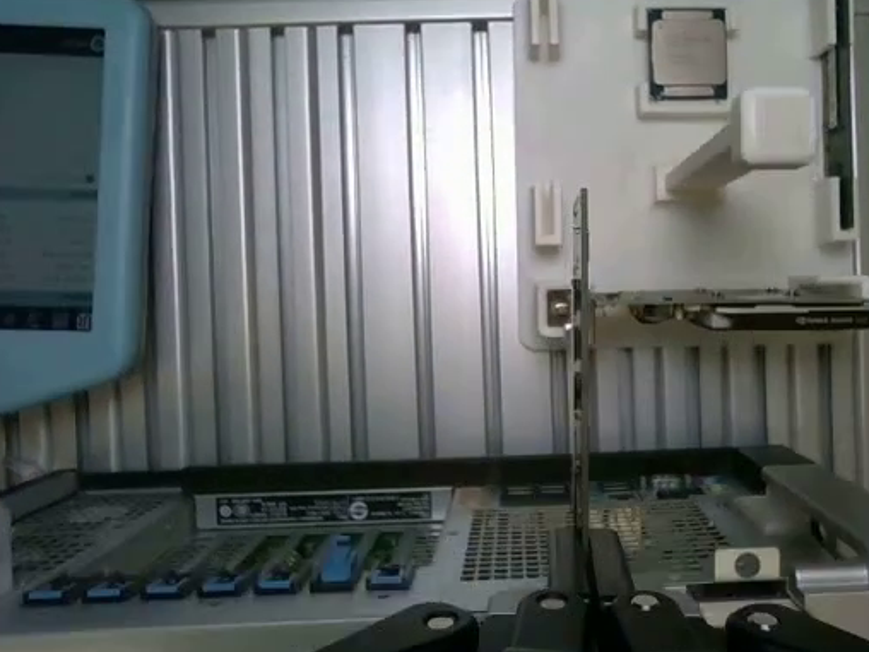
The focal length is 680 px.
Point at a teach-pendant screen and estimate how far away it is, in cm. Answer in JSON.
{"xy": [55, 189], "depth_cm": 35.8}
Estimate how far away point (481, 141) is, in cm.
39.7
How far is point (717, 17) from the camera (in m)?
0.38
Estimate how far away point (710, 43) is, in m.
0.38
